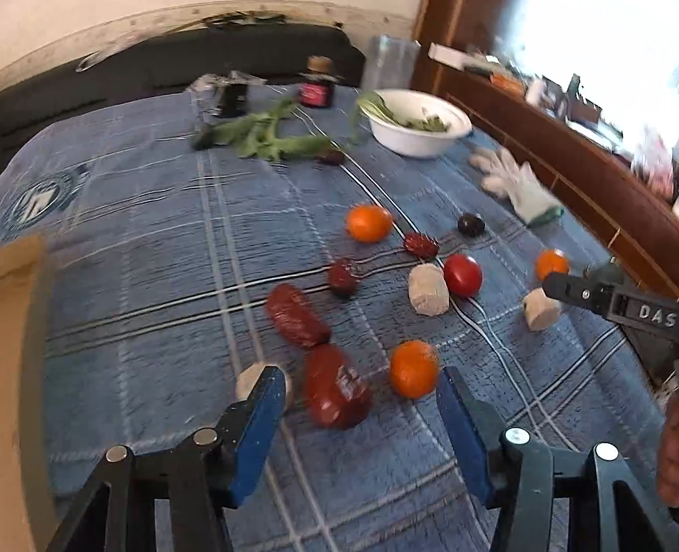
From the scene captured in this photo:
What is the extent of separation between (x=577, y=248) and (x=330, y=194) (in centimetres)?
29.2

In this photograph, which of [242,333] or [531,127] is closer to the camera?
[242,333]

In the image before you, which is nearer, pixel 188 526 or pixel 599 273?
pixel 188 526

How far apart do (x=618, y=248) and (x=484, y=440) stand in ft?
2.290

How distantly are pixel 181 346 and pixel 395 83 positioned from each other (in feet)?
1.604

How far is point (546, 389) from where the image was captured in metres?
0.178

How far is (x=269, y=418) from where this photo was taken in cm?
9.7

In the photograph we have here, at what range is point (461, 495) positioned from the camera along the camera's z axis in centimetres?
12.5

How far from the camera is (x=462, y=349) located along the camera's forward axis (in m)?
0.195

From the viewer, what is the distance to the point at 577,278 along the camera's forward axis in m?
0.160

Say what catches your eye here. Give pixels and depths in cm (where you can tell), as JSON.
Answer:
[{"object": "orange mandarin", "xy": [414, 369], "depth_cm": 15.5}, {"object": "pale chunk", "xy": [251, 382]}, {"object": "dark red date", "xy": [335, 393], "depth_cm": 14.1}]

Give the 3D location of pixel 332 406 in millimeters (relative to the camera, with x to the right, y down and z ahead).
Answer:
(-4, 59, 138)

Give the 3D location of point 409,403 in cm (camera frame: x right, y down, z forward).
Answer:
(3.8, 7.0, 16.5)

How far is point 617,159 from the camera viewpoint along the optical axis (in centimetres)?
46.6

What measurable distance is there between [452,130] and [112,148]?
0.468m

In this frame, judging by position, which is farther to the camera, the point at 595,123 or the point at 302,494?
the point at 595,123

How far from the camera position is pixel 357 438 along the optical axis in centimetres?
14.8

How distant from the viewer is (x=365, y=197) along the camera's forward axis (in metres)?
0.304
